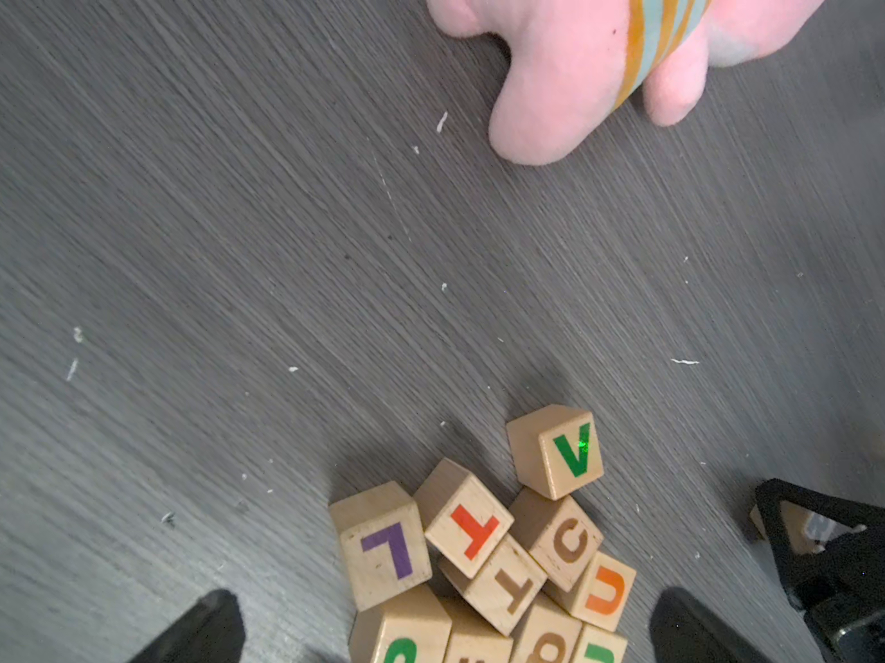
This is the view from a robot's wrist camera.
Pointing the fingers straight at the pink plush toy calls for a shift of 5 centimetres to the right and 11 centimetres up.
The remaining forward travel before the fingers are even with the pink plush toy is 12 centimetres.
